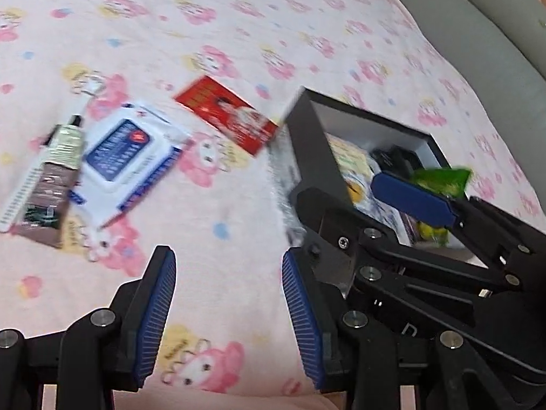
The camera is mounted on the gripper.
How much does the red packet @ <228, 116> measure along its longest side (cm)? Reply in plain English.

The physical length of the red packet @ <228, 116> comes to roughly 14.1 cm.

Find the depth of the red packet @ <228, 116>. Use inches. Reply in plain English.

The red packet @ <228, 116> lies at roughly 18.2 in from the camera.

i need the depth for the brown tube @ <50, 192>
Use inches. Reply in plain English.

In this image, the depth of the brown tube @ <50, 192> is roughly 11.4 in.

